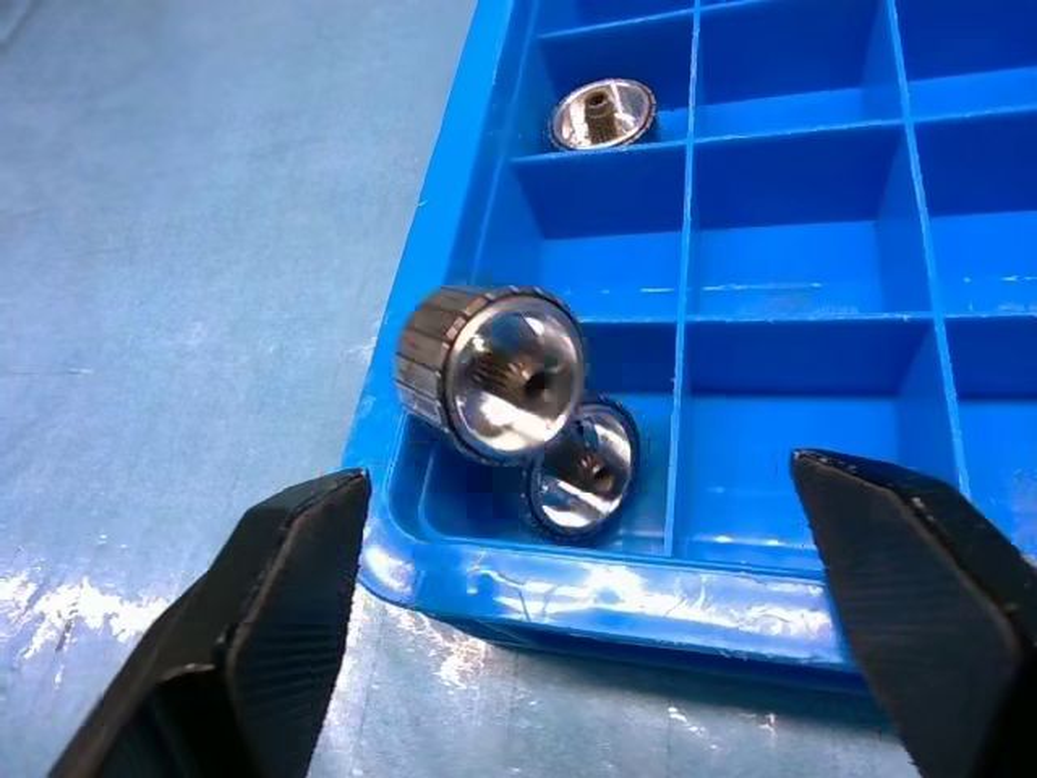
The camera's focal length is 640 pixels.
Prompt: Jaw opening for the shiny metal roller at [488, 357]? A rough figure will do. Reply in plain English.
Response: Looks like 4 centimeters.

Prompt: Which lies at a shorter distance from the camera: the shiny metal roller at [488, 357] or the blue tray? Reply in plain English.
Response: It's the shiny metal roller.

